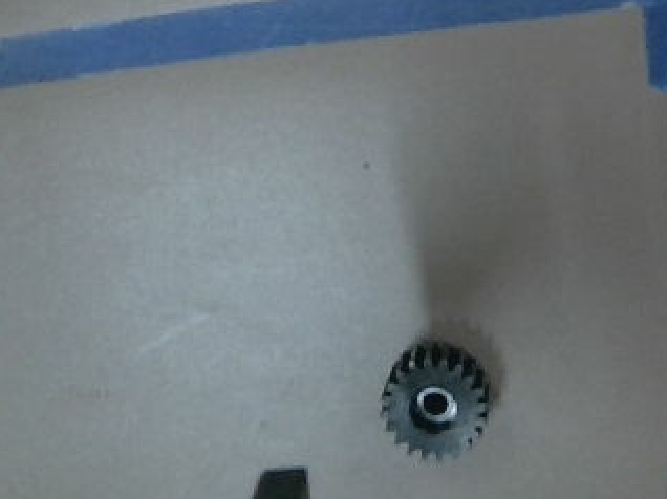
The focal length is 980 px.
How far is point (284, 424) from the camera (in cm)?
21.0
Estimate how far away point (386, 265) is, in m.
0.203
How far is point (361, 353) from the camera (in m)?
0.206
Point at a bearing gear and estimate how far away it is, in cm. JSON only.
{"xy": [437, 391], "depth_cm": 19.7}
